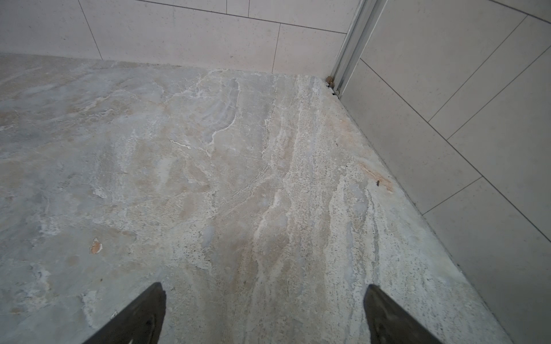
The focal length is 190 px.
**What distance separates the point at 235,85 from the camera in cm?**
It's 33.9cm away.

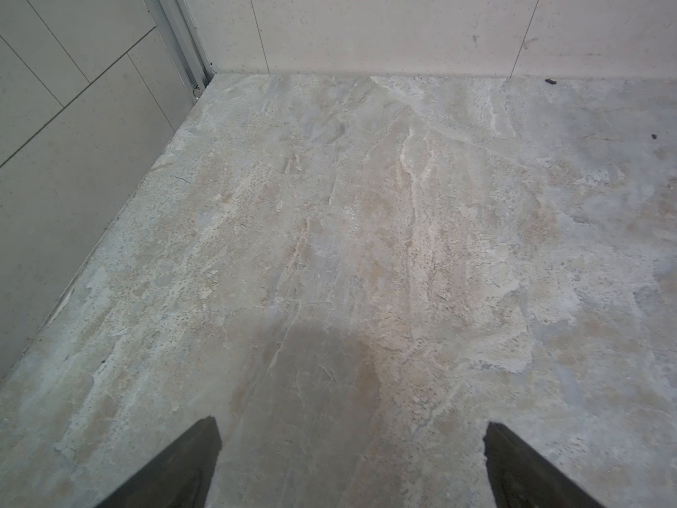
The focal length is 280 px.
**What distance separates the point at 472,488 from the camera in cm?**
It's 13.5cm away.

